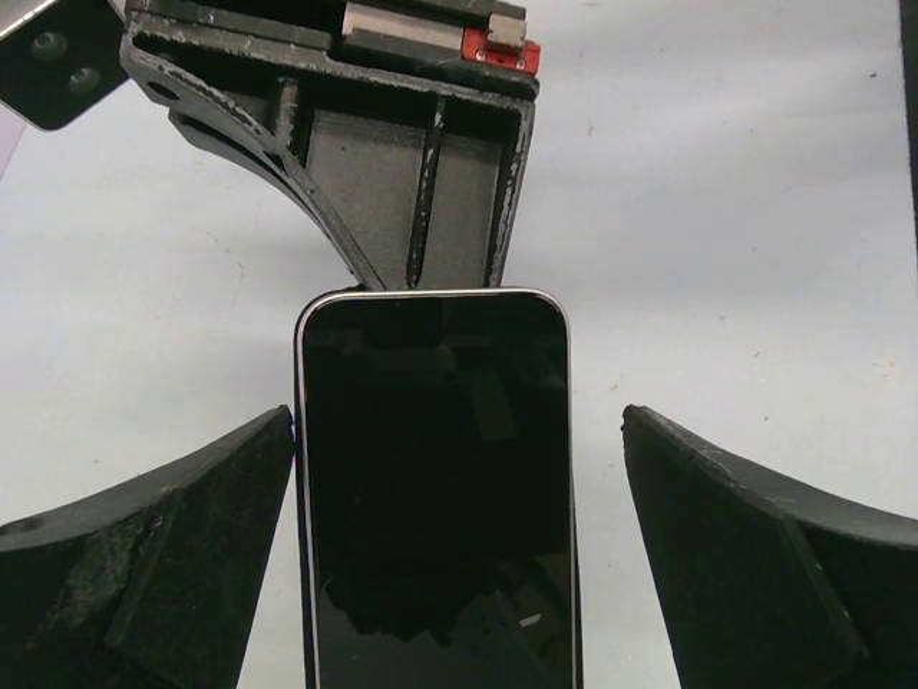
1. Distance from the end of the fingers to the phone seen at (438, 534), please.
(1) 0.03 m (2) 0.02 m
(1)
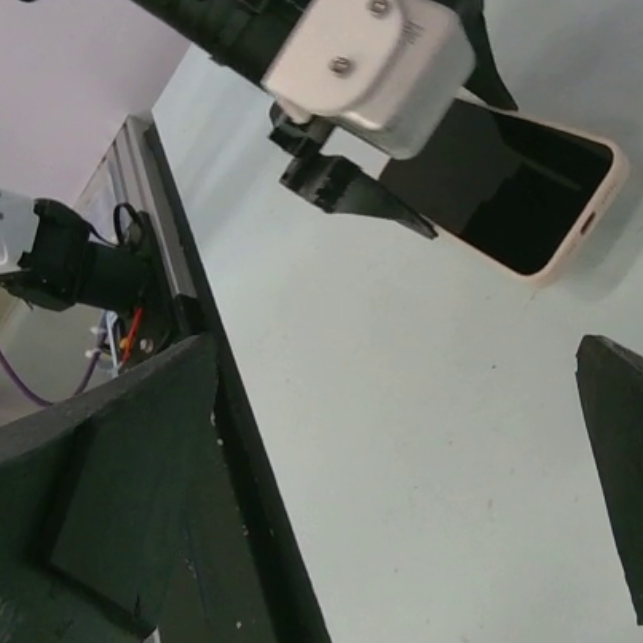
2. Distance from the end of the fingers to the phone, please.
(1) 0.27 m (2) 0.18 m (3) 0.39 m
(2)
